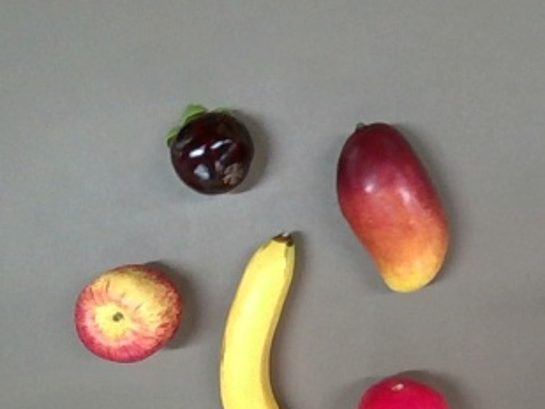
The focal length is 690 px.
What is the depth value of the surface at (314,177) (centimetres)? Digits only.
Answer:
53.9
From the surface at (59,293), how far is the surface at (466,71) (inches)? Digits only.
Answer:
14.7
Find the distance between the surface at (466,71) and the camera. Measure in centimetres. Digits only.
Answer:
50.7
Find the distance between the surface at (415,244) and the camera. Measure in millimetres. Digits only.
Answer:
471
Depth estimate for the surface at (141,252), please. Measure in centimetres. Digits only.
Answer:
57.5
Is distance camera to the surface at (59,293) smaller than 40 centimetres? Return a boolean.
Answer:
False
